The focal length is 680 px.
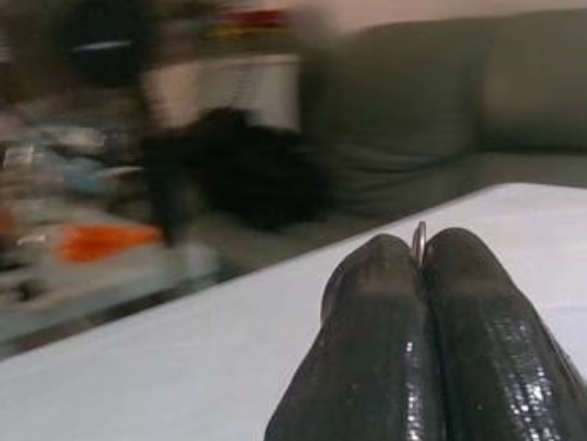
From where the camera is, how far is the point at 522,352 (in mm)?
64

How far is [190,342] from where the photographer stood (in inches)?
17.05

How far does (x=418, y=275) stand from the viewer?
0.086 metres

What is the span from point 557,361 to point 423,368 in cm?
1.4

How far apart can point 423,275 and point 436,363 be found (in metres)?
0.020

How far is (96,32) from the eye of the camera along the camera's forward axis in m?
0.927

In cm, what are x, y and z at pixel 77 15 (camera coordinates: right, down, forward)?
(-28.6, -27.4, 94.0)

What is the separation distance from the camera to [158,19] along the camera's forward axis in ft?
3.143

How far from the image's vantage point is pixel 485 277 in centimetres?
7.9

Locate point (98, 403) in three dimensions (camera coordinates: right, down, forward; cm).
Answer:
(-10.4, 9.8, 37.4)

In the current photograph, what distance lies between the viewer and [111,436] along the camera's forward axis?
1.113ft

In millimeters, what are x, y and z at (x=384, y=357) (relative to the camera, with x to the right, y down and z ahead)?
(9, 13, 65)

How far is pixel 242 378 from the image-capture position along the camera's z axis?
381 mm

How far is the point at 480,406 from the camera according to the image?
6.1 centimetres
